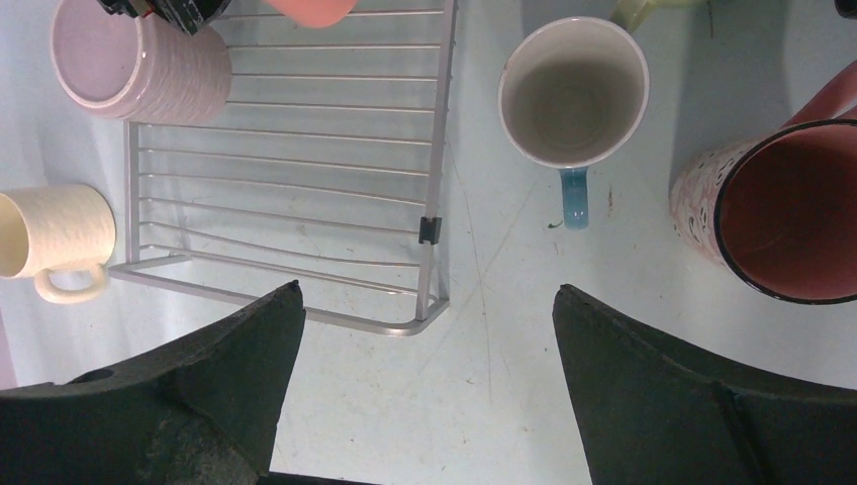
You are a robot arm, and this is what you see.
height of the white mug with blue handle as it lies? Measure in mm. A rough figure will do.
102 millimeters
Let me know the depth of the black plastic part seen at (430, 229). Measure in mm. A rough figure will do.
314 millimeters
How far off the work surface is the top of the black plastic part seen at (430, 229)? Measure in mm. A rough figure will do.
71 millimeters
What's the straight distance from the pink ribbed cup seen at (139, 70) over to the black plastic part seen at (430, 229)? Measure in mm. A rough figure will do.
230 millimeters
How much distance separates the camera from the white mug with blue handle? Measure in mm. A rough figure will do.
327 millimeters
